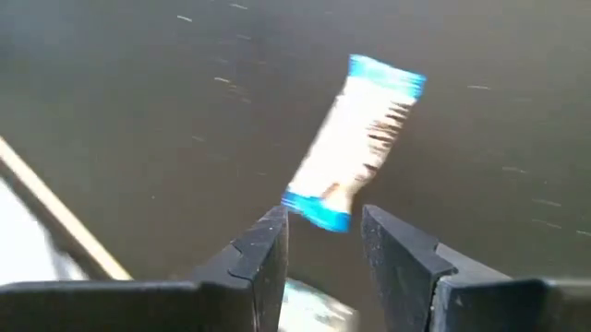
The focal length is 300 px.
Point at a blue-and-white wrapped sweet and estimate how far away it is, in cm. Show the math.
Position in the image: (354, 138)
Opposite edges: (313, 224), (390, 65)
Size in pixels = sqrt((390 - 313)^2 + (224 - 65)^2) = 177 px
Physical size ≈ 9.6 cm
Depth = focal length * physical size / size in pixels = 300 * 9.6 / 177 = 16.3 cm
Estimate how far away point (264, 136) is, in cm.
18.5
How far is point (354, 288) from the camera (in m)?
0.17
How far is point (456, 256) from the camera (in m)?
0.07
